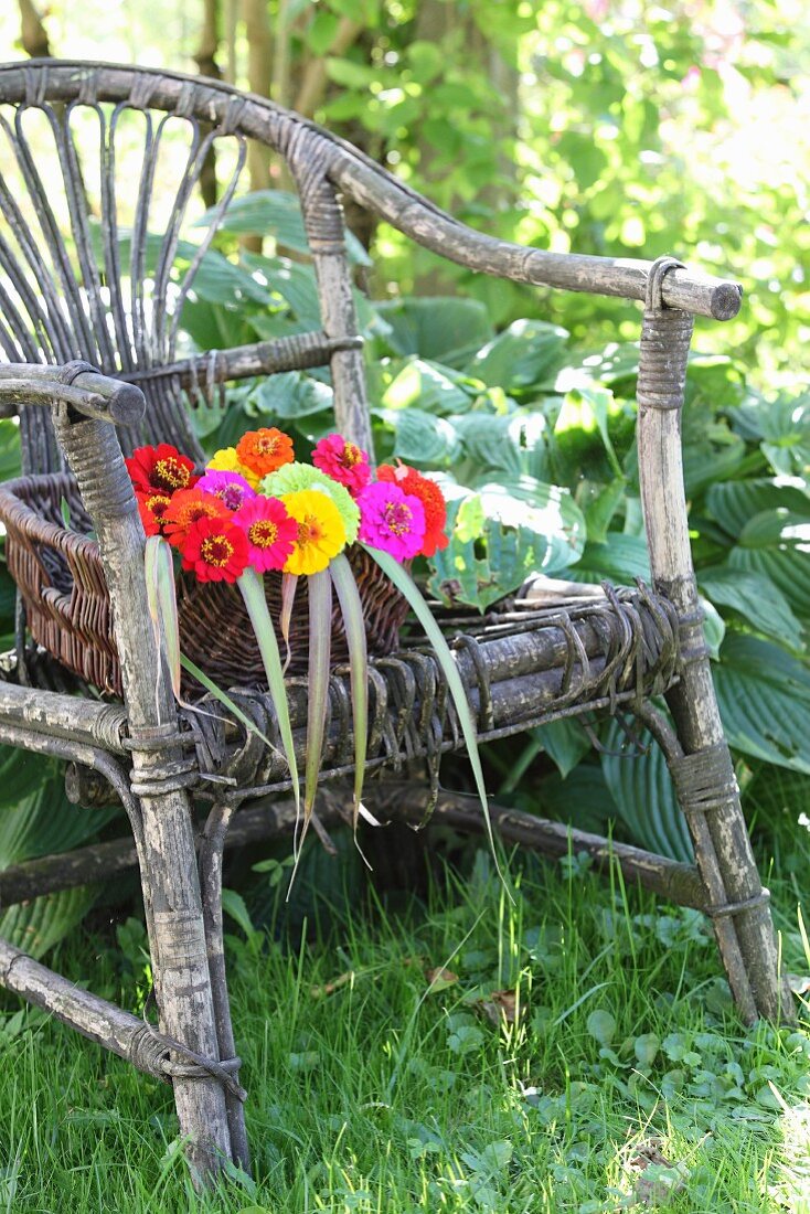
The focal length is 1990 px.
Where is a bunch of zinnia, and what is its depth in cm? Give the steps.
Position in the image: (281, 506)
Edge pixels: (136, 498), (445, 512)
Size in pixels = sqrt((445 - 136)^2 + (512 - 498)^2) = 309 px
True size: about 26.8 cm
Distance = focal length * true size / size in pixels = 1990 * 26.8 / 309 = 172.6 cm
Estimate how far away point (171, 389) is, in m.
2.193
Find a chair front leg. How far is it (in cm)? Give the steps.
Position in the image: (158, 788)
Edge pixels: (97, 424), (213, 1170)
Size in pixels = sqrt((213 - 97)^2 + (1170 - 424)^2) = 755 px
True size: about 60.7 cm
Distance = focal length * true size / size in pixels = 1990 * 60.7 / 755 = 160.0 cm
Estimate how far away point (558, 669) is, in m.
1.833
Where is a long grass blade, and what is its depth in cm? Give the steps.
Position in the image: (448, 672)
Edge pixels: (390, 554), (502, 879)
Size in pixels = sqrt((502 - 390)^2 + (879 - 554)^2) = 344 px
True size: about 28.6 cm
Distance = focal length * true size / size in pixels = 1990 * 28.6 / 344 = 165.4 cm
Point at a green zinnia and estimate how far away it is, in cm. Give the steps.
Position in the image: (318, 482)
Edge pixels: (269, 472), (359, 514)
Size in pixels = sqrt((359 - 269)^2 + (514 - 472)^2) = 99 px
True size: about 8.6 cm
Distance = focal length * true size / size in pixels = 1990 * 8.6 / 99 = 172.9 cm
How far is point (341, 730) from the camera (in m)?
1.666
